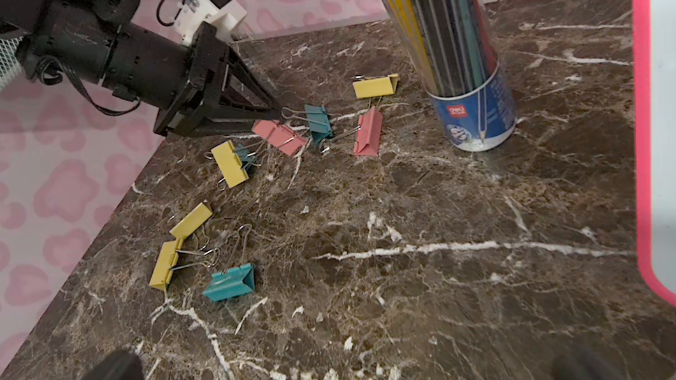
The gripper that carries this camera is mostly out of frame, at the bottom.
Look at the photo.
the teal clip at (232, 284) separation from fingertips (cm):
36.0
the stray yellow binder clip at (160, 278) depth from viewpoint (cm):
48.0
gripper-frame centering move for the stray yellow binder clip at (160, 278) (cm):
left: 20.5, then down: 26.6
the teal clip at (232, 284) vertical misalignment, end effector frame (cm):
down: 23.0
